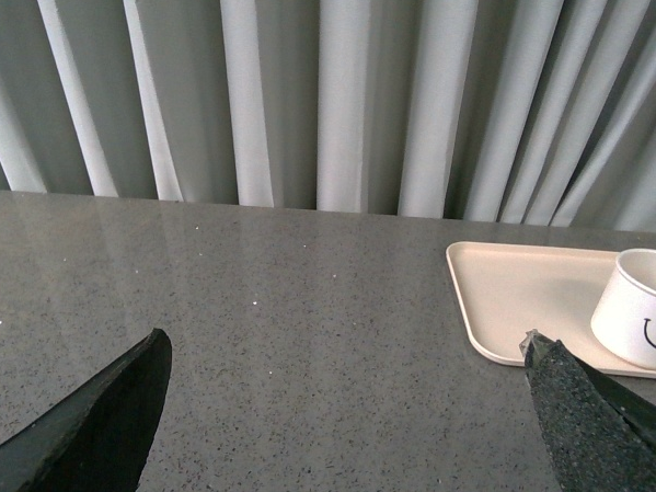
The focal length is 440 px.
Robot, how far forward along the gripper's pointing direction is the mug from your fingertips, in cm?
Answer: 23.6cm
Looking at the image, how far left or right of the fingertips is the mug, in cm?
Answer: 28.6cm to the right
